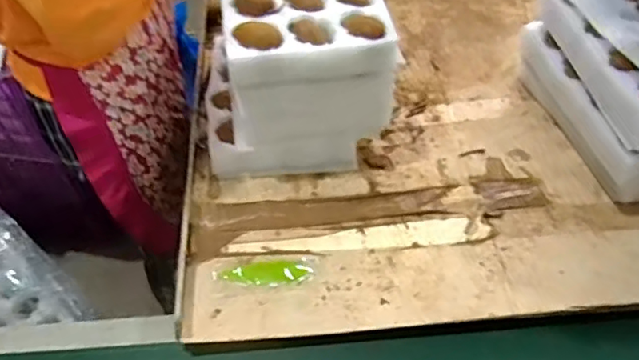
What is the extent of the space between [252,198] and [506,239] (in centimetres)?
35.0

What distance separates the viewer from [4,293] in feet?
4.145

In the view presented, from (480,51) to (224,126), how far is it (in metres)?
0.465

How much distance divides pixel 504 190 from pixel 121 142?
1.855 feet

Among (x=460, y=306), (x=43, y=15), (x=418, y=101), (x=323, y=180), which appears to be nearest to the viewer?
(x=43, y=15)

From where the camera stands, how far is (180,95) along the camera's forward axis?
0.931 meters

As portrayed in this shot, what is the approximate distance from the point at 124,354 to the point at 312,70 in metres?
0.423

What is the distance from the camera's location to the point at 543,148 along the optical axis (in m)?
0.847

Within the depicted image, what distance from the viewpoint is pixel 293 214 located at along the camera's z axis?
80.6 cm

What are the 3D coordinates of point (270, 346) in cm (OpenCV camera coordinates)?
(-6.0, 20.3, 70.1)

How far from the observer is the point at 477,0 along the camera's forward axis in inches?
43.49

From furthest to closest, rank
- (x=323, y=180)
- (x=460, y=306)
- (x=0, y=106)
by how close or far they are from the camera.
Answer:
(x=0, y=106), (x=323, y=180), (x=460, y=306)

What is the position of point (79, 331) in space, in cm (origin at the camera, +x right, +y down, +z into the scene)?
(-31.2, 19.7, 73.4)

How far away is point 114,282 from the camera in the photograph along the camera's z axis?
5.281 ft

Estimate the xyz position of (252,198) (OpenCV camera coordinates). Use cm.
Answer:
(-9.8, 2.7, 82.4)

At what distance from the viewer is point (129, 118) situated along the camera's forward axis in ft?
2.784

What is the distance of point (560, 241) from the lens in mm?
750

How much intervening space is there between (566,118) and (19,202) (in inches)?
53.37

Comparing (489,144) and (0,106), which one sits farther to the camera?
(0,106)

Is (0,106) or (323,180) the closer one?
(323,180)

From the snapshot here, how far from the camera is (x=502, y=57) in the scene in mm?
980

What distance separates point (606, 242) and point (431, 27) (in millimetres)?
502

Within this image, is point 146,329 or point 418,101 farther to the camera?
point 418,101
